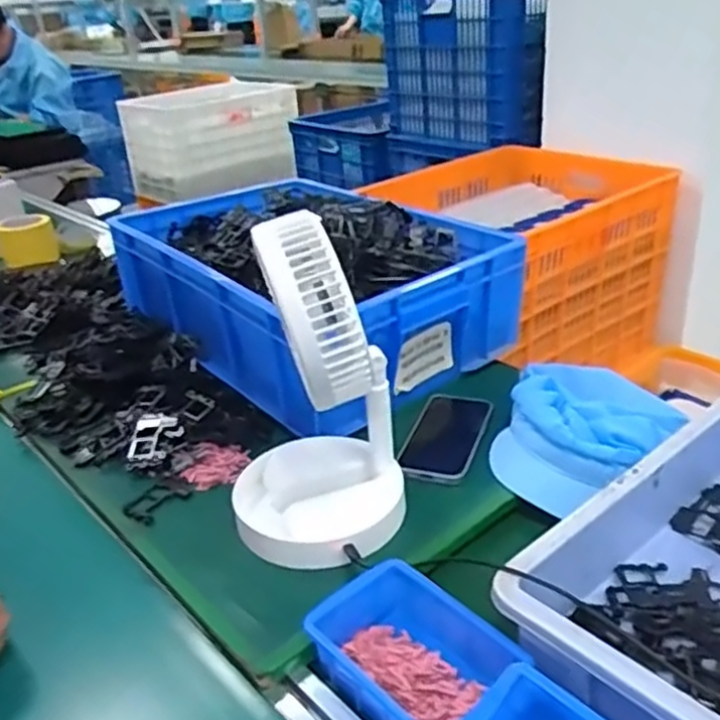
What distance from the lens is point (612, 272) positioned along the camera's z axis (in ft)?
4.616

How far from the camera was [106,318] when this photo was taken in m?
1.008

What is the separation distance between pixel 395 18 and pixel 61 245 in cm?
99.0

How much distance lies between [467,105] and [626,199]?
58.4 centimetres

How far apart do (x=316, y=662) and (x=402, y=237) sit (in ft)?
1.818

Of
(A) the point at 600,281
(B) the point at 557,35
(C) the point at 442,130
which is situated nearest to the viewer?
(A) the point at 600,281

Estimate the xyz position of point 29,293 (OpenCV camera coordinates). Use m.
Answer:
(-0.521, -0.105, 1.156)

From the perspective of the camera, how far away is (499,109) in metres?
1.708

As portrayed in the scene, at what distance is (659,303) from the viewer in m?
1.589

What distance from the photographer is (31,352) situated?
107.0 cm

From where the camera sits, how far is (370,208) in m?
0.973

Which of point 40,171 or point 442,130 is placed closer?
point 442,130

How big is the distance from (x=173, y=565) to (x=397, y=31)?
62.52 inches

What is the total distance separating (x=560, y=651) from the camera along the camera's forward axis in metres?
0.482

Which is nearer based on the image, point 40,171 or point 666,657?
point 666,657

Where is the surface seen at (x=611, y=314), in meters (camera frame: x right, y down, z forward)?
(0.509, -0.092, 1.472)

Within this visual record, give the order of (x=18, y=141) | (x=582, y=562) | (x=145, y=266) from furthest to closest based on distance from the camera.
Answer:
(x=18, y=141)
(x=145, y=266)
(x=582, y=562)

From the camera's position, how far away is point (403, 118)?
6.280 ft

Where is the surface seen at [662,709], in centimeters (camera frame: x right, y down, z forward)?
(17.6, 20.4, 42.4)

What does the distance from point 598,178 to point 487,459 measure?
106.7 cm

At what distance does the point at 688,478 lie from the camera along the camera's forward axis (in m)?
0.686

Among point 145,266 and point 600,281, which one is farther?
point 600,281

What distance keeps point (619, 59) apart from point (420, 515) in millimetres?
1253
